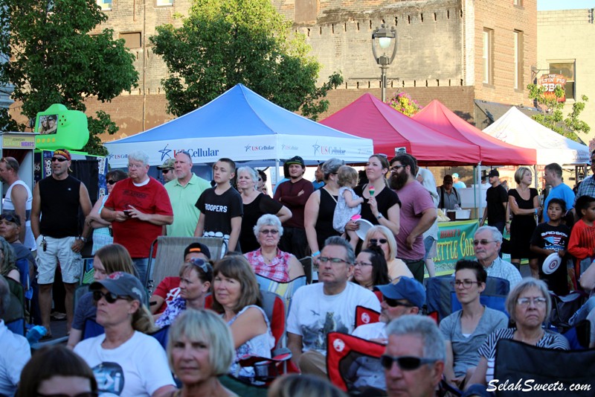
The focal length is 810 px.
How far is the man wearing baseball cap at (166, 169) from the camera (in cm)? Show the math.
Edges: (167, 159), (167, 182)
Actual span ~ 32.2 cm
Apparent span = 182 - 159 = 23 px
Depth = focal length * actual span / apparent span = 810 * 32.2 / 23 = 1134.0 cm
